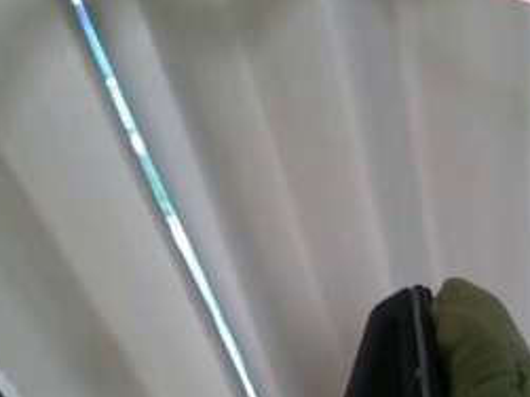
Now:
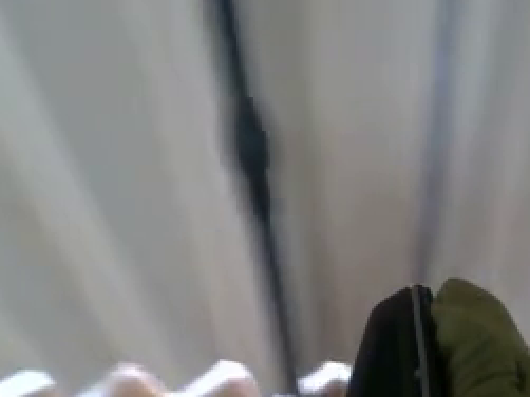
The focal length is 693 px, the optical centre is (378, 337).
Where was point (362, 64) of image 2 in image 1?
[116, 252]
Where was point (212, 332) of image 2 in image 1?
out of view
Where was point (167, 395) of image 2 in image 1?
out of view
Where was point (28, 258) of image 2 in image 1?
out of view
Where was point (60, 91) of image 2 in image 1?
out of view
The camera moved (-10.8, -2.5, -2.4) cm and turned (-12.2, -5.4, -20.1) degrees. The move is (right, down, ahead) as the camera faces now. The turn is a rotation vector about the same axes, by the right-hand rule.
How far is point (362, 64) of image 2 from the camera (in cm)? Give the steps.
In image 1: (116, 252)
Lens distortion: small
Without the rotation = (116, 252) rotated by (12.2, 5.4, 20.1) degrees = (246, 25)
Disparity in x = 246 − 362 = -116 px
Pixels from centre = 246 − 378 = -132 px
Depth = (focal length × move right − pixels from centre × move ahead) / disparity = (693 × (-10.8) − (-132) × (-2.4)) / (-116) = (-7484.4 − 316.8) / (-116) = -7801.2 / (-116) = 67.3 cm
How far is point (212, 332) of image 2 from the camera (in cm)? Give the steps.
In image 1: out of view, so can't triangulate
Estimated depth ≈ 114.2 cm
